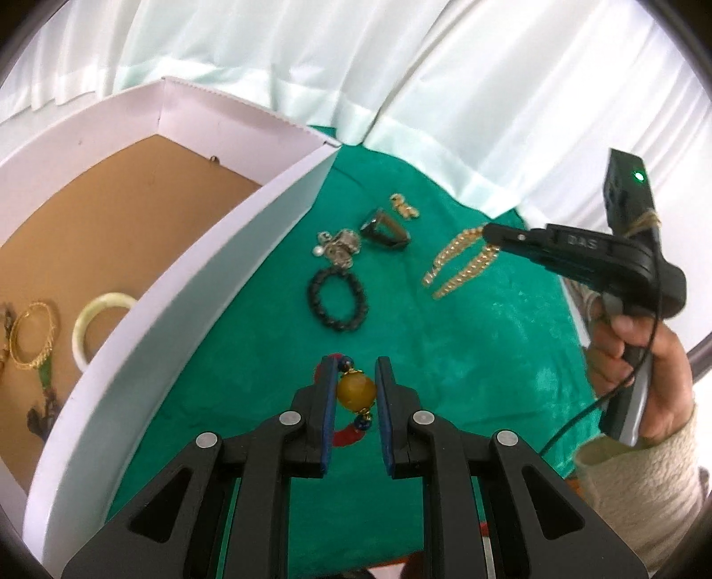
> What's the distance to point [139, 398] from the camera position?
11.6 centimeters
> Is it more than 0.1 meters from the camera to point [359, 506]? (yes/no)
yes
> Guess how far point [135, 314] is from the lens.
10.0 centimeters
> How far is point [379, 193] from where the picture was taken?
45.5 centimeters
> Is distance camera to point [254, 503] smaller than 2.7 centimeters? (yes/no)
no
